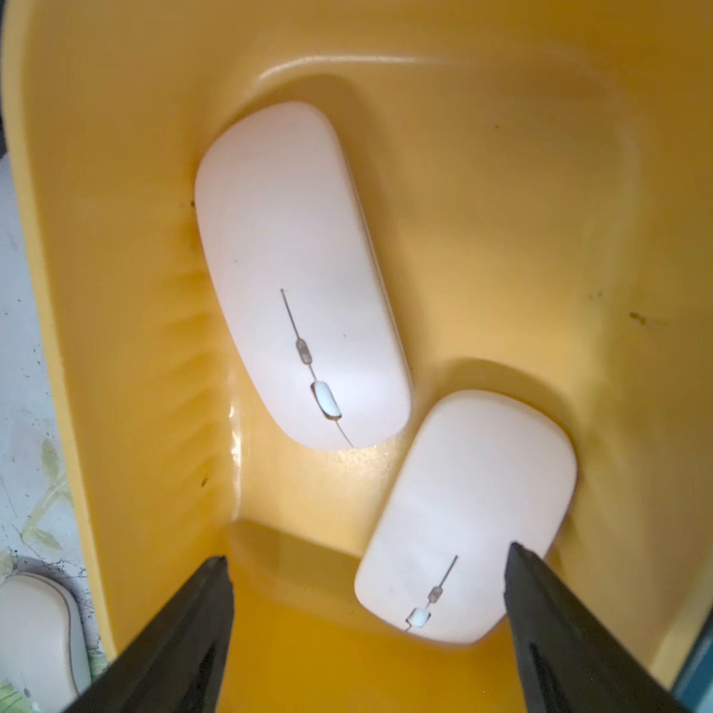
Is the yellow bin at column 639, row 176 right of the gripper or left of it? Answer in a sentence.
To bring the tool in line with the yellow bin at column 639, row 176, nudge it right.
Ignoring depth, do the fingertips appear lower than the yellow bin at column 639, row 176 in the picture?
Yes.
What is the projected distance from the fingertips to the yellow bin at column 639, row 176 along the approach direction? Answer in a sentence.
Along the tool axis, the yellow bin at column 639, row 176 sits beyond the tool tip by 55 millimeters.
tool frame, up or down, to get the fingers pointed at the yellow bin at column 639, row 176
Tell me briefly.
Shift up.
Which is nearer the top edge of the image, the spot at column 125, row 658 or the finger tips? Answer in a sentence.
The finger tips are closer to the top edge than the spot at column 125, row 658.
